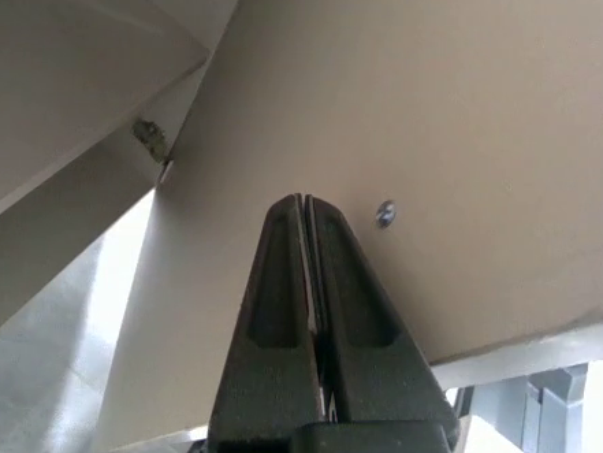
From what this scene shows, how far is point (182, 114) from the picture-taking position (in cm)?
62.3

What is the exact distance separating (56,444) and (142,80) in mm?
523

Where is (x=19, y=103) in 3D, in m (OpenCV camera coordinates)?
(-0.214, -0.094, 0.325)

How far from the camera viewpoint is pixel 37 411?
0.608 m

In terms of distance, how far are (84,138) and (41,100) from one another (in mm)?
42

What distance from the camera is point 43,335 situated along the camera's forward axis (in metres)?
0.658

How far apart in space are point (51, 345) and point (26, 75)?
0.472 metres

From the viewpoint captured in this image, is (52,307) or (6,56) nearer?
(6,56)

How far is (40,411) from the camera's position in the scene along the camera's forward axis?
610 millimetres

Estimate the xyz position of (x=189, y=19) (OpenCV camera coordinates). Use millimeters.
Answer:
(-126, -231, 494)

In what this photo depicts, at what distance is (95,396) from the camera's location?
0.658 m

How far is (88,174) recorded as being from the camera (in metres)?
0.640

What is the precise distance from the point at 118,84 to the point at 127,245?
1.502 feet

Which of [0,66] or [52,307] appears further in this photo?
[52,307]

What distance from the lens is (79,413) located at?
635 mm

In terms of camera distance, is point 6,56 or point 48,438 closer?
point 6,56

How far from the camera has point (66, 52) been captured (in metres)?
0.370

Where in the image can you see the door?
(491,119)
